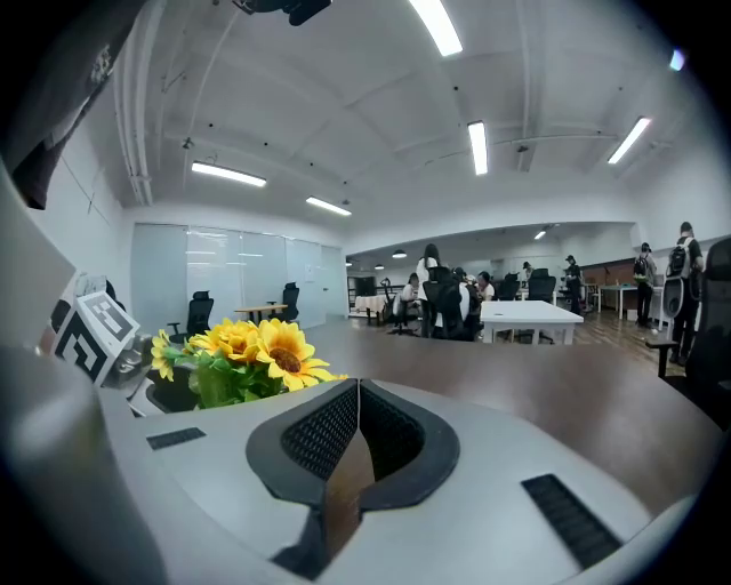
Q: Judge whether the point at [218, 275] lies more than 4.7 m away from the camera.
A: No.
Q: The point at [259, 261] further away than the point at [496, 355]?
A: Yes.
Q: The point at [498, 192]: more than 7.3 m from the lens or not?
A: No.
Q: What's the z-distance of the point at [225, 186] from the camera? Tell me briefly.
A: Looks like 2.83 m.
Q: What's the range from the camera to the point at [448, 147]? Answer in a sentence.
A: It's roughly 2.77 m from the lens.
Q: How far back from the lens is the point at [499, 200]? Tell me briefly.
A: 3.16 m, roughly.
